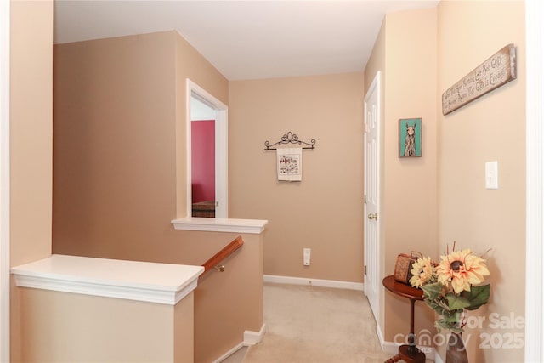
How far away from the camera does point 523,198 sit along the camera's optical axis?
1.01 meters

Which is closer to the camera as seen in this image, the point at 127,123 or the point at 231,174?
the point at 127,123

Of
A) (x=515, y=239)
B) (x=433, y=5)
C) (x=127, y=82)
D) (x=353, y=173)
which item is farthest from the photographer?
(x=353, y=173)

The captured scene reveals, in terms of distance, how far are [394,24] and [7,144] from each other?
7.67 feet

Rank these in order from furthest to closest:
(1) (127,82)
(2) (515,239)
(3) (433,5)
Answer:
(1) (127,82), (3) (433,5), (2) (515,239)

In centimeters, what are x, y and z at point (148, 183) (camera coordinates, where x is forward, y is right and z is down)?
(230, -107, 1)

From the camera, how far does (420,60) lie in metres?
1.88

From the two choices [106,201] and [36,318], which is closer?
[36,318]

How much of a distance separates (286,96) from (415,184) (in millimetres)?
1909

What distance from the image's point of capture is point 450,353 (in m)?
1.31

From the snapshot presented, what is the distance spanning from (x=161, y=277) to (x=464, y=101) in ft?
5.62

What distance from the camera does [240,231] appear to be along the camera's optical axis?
6.95 ft

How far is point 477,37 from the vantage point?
1.34 metres

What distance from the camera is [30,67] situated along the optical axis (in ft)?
3.70

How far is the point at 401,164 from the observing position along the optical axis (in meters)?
1.92

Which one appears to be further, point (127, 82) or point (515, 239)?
point (127, 82)

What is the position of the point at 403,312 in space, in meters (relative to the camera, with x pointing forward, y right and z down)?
(1.93, 0.96, 0.95)

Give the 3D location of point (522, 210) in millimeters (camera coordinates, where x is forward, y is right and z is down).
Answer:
(1012, 953, 110)

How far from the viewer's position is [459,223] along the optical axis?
5.08 feet

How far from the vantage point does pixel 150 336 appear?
3.09 feet

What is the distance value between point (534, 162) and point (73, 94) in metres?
3.21

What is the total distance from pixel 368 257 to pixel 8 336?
8.72 ft

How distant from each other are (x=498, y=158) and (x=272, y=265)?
8.62 feet
